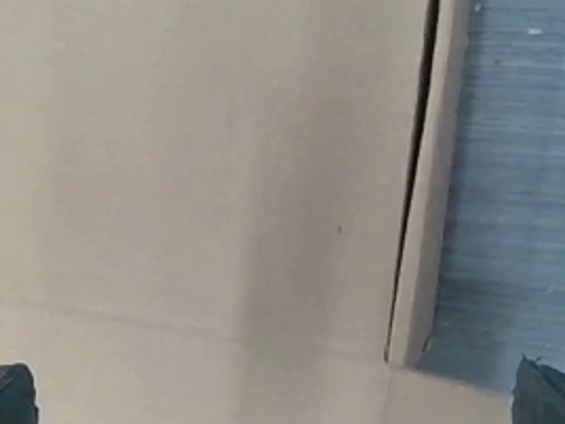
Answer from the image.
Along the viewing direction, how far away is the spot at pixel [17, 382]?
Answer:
It's about 14.0 cm away.
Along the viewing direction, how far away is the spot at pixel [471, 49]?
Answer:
It's about 29.8 cm away.
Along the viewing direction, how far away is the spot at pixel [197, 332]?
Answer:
It's about 25.7 cm away.
